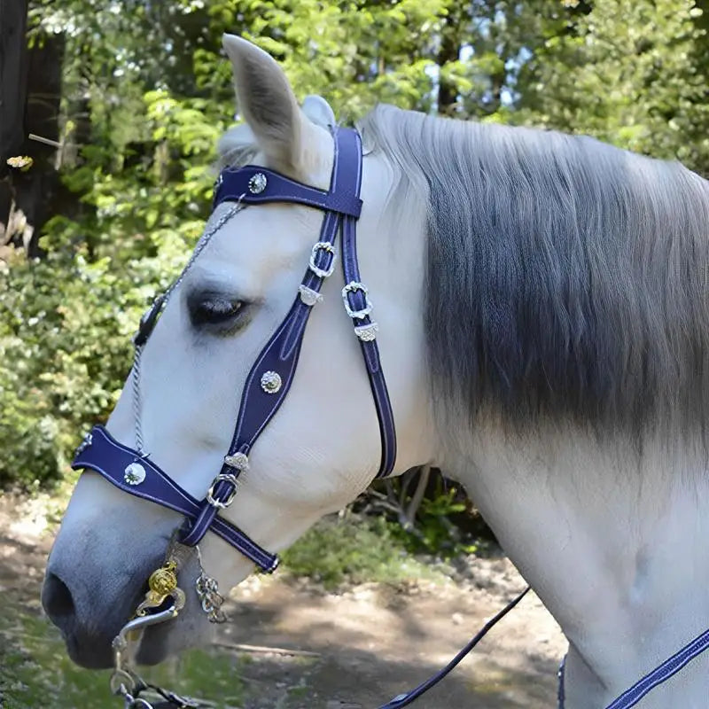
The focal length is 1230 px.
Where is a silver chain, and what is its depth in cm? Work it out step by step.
Location: (165, 301)
Opposite edges: (136, 450), (245, 193)
Span in pixels = sqrt((245 - 136)^2 + (450 - 193)^2) = 279 px
Real span: about 28.0 cm
Distance from the camera = focal length * real span / span in pixels = 1230 * 28.0 / 279 = 123.4 cm
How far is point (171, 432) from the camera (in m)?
1.213
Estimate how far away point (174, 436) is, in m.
1.213
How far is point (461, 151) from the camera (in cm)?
125.6
